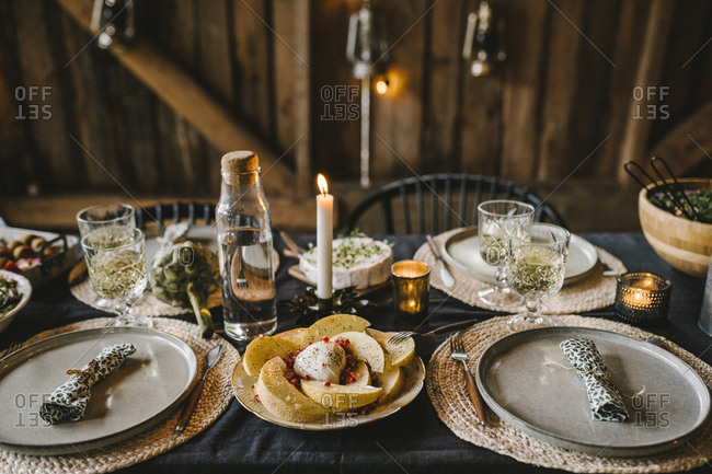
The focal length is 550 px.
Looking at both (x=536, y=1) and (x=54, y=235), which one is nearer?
(x=54, y=235)

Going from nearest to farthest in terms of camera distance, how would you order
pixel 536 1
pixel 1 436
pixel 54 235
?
pixel 1 436, pixel 54 235, pixel 536 1

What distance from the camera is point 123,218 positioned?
4.50ft

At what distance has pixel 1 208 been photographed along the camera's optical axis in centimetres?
310

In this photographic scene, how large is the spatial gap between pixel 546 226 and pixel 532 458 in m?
0.70

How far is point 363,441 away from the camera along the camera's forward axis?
2.84 ft

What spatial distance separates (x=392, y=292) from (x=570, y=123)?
6.99ft

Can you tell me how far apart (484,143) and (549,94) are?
0.42 meters

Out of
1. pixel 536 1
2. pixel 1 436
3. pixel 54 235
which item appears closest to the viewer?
pixel 1 436

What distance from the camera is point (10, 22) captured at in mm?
2893

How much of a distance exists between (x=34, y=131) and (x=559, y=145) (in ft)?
9.64

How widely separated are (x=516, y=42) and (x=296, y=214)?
1475 mm

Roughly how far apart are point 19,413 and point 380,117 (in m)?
2.42

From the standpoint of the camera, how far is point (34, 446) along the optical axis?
809mm

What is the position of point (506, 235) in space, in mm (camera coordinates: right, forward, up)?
(354, 1296, 3)

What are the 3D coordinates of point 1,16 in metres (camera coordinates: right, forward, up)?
(-1.85, 2.88, 1.15)

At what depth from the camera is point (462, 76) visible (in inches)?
114

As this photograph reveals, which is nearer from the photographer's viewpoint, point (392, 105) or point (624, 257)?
point (624, 257)

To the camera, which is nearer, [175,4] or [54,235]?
[54,235]

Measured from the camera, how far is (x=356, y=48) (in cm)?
278

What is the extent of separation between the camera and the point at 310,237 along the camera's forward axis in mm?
1712

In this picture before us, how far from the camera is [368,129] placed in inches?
120

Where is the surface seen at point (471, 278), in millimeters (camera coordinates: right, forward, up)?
(296, 1411, -107)
